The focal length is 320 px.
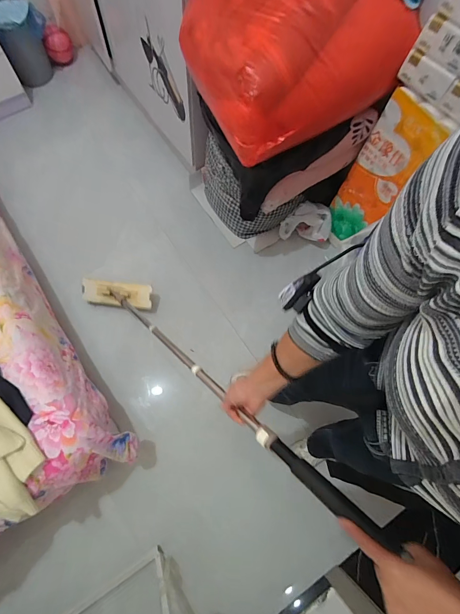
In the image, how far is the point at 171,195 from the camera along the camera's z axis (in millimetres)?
1690

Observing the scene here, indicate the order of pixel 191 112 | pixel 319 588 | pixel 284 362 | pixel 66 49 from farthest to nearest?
pixel 66 49 > pixel 191 112 > pixel 319 588 > pixel 284 362

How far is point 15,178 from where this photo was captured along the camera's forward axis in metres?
1.753

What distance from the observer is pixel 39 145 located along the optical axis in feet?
5.682

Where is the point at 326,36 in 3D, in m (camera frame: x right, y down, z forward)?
(0.232, -0.654, 0.865)

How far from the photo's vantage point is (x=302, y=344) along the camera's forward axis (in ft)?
1.564

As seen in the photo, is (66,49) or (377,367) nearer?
(377,367)

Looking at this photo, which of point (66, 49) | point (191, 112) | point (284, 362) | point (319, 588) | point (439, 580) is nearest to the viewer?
point (439, 580)

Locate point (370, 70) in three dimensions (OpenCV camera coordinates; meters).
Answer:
(0.373, -0.627, 0.945)

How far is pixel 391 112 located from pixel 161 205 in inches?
42.06

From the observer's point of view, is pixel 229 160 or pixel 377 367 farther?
pixel 229 160

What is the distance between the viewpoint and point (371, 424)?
0.481m

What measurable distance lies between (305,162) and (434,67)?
0.377 m

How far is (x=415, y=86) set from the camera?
3.227 ft

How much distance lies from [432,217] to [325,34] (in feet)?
2.872

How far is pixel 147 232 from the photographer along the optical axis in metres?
1.616

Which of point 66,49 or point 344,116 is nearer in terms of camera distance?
point 344,116

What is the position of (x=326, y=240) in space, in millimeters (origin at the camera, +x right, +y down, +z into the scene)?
(445, -297, 1549)

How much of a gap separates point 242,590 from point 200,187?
1743mm

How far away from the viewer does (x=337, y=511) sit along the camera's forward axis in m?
0.439

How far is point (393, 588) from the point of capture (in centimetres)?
33.9

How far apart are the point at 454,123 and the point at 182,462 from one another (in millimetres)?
1427

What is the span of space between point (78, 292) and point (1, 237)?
37.6 cm
